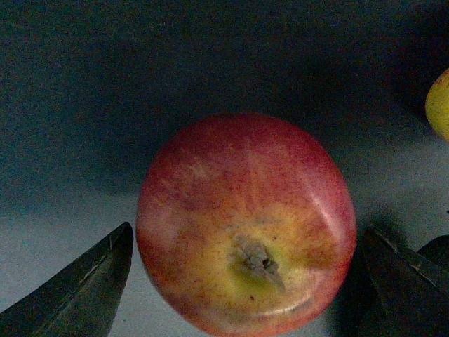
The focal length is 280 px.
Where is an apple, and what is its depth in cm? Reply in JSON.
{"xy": [245, 225], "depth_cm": 7.0}
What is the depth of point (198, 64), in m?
0.130
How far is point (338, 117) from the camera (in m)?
0.138
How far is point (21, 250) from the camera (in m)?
0.132
